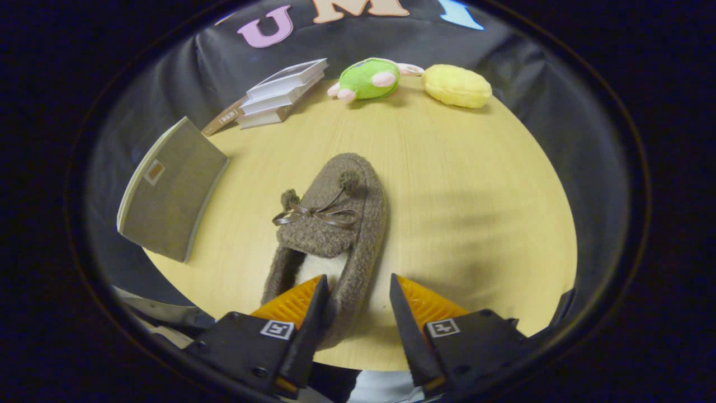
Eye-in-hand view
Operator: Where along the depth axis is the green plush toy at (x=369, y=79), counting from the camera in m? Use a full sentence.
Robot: The green plush toy at (x=369, y=79) sits 0.276 m from the camera.
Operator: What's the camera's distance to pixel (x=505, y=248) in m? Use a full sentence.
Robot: The distance from the camera to pixel (x=505, y=248) comes out to 0.180 m.
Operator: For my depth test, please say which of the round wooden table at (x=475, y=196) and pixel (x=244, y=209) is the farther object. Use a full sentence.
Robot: From the camera's viewpoint, the farther of the round wooden table at (x=475, y=196) and pixel (x=244, y=209) is pixel (x=244, y=209).
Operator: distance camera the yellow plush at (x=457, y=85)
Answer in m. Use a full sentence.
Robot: The distance from the camera to the yellow plush at (x=457, y=85) is 0.250 m.
